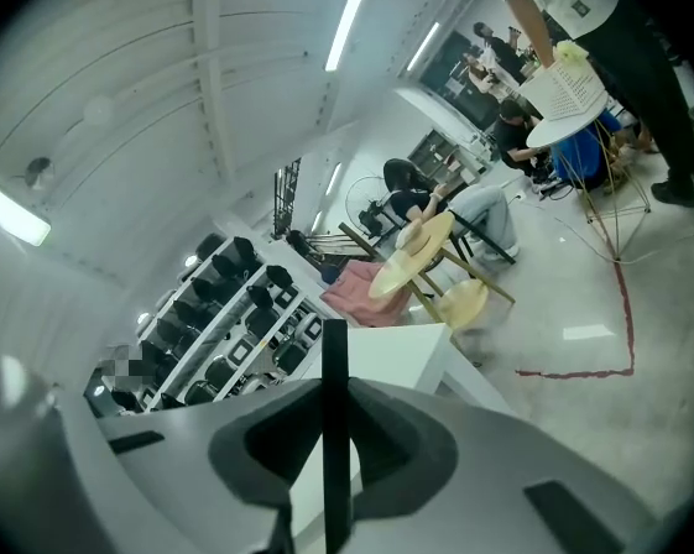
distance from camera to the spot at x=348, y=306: 1.83 metres
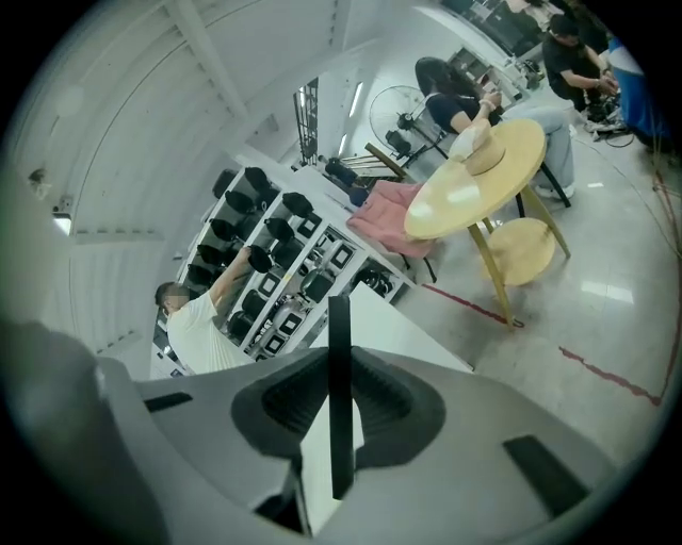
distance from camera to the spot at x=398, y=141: 3.56 metres
